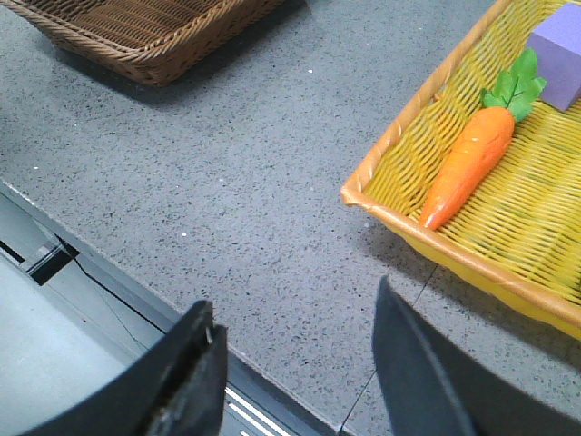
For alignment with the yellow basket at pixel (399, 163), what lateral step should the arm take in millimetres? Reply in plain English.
Approximately 80 millimeters right.
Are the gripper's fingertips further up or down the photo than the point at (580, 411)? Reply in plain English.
The gripper's fingertips are further up in the photo.
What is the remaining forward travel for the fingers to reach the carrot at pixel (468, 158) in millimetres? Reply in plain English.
Around 247 millimeters forward.
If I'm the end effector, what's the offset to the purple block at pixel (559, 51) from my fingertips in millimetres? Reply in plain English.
228 millimeters right, 61 millimeters up and 313 millimeters forward to reach the purple block at pixel (559, 51).
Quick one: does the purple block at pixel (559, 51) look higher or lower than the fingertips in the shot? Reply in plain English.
In the shot, the purple block at pixel (559, 51) appears higher than the fingertips.
